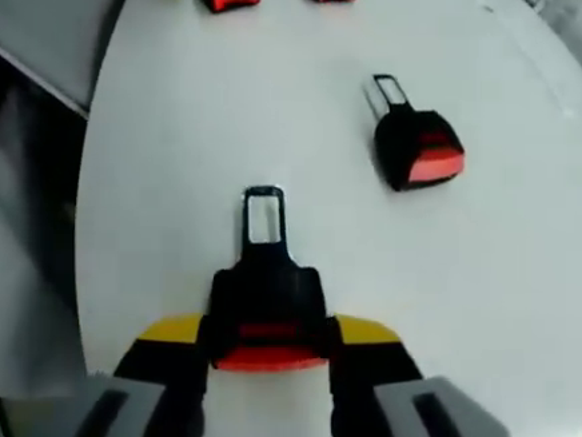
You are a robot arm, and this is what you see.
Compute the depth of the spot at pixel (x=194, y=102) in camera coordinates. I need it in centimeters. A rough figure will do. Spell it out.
Seventeen centimetres.
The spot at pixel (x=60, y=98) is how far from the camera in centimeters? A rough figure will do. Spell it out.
Fifteen centimetres.
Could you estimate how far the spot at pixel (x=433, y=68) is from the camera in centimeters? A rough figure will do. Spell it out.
Twenty-one centimetres.
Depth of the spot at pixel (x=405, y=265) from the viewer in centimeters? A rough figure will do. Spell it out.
Fifteen centimetres.
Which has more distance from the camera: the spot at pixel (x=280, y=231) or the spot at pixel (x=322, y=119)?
The spot at pixel (x=322, y=119).
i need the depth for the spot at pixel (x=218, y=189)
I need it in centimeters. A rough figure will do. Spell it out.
Fifteen centimetres.
